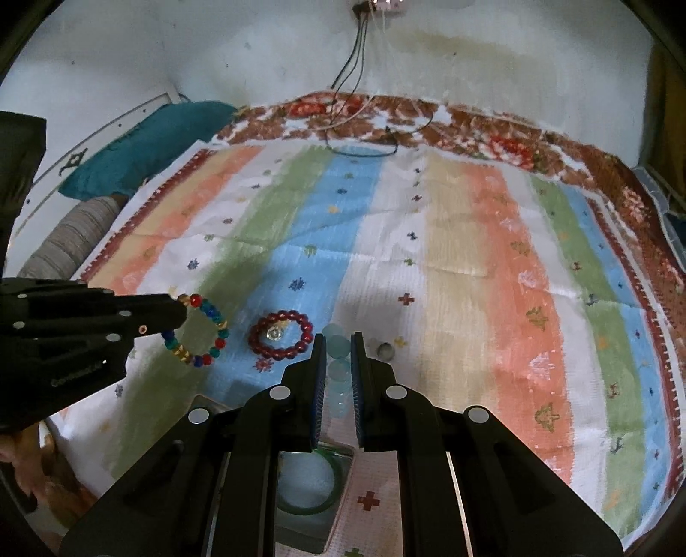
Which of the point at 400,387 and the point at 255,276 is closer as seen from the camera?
the point at 400,387

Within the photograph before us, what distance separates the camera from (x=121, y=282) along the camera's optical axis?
1.180 ft

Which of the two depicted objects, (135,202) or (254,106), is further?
(254,106)

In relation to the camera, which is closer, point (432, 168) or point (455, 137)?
point (432, 168)

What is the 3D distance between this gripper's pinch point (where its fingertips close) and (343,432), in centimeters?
14.5

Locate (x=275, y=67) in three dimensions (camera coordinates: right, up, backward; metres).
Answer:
(-0.253, 0.808, -0.740)

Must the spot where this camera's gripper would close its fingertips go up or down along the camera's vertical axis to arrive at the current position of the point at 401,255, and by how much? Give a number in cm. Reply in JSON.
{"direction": "up", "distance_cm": 7.1}

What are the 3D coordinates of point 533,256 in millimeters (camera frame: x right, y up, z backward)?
(320, 40, -357)

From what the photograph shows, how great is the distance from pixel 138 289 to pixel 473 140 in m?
0.886

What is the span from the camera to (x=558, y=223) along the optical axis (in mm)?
417

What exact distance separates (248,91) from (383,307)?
1049 millimetres

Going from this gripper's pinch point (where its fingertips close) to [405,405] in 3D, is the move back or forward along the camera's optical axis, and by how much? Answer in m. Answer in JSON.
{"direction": "back", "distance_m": 0.056}

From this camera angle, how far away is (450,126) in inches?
25.96

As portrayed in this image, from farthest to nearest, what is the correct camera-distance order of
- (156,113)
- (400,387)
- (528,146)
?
(156,113) > (528,146) > (400,387)

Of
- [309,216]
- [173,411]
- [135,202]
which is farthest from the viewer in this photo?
[135,202]

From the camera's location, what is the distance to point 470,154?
60.0cm

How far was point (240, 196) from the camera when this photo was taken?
50.1 cm

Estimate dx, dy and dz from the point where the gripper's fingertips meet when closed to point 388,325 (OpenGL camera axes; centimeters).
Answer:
(5.1, -1.6, -16.6)

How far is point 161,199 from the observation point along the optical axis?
1.783ft

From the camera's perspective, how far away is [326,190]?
1.613 ft

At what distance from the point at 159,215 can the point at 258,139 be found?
399 millimetres

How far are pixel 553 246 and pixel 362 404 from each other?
1.639 ft

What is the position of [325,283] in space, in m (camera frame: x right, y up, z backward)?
(-0.022, -0.004, -0.343)

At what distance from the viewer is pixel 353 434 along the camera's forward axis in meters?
0.222

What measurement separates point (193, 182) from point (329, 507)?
72.2 centimetres

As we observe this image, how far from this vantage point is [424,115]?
68.7cm

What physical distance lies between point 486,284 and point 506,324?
0.065 meters
